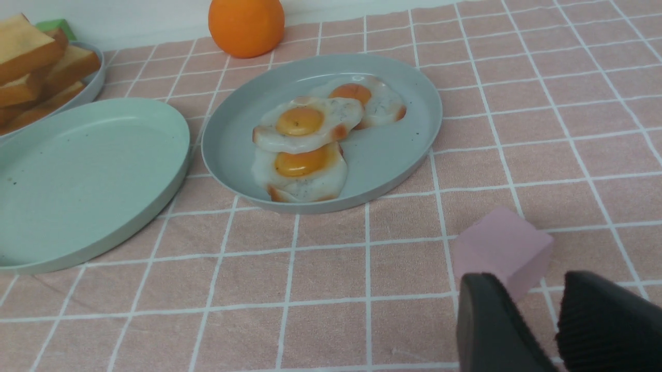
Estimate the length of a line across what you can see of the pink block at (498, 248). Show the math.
Real size: about 4.9 cm
Endpoints: (461, 233), (546, 269)
Apparent size = sqrt((546 - 461)^2 + (269 - 233)^2) = 92 px
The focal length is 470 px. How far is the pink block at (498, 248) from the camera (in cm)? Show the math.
Distance from the camera = focal length * real size / apparent size = 470 * 4.9 / 92 = 25.0 cm
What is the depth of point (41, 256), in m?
0.327
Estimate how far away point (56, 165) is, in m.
0.399
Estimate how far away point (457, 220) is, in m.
0.296
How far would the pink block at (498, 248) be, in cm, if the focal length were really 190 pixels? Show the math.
Distance from the camera = focal length * real size / apparent size = 190 * 4.9 / 92 = 10.1 cm
